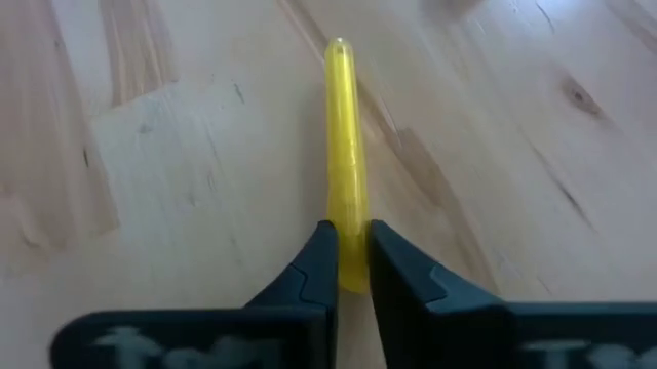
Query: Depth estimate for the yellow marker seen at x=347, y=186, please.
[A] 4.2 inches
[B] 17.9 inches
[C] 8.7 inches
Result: A
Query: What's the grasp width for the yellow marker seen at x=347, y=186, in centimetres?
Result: 1.2 centimetres.
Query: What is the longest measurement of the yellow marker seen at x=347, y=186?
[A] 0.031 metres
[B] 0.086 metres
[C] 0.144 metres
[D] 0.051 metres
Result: B
